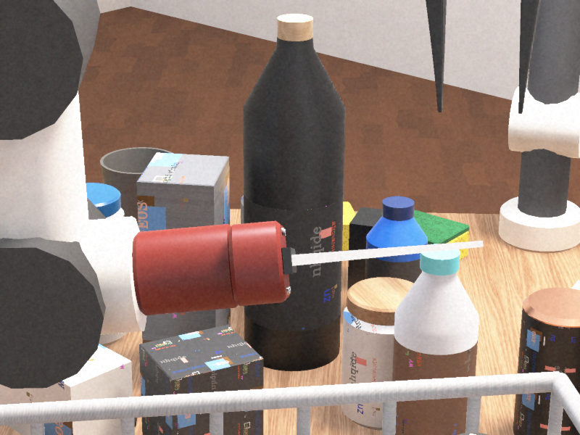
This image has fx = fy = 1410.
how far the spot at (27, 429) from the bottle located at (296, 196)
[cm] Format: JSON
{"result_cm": 29.4}
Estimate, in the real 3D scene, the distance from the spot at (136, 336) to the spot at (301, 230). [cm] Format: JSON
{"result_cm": 21.5}
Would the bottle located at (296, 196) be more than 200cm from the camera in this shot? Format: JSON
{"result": false}
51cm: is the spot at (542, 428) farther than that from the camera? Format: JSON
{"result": true}
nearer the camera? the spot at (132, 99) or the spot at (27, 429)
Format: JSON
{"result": "spot at (27, 429)"}
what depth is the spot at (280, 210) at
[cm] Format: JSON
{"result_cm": 120.1}
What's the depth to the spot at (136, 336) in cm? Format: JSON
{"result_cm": 132.0}
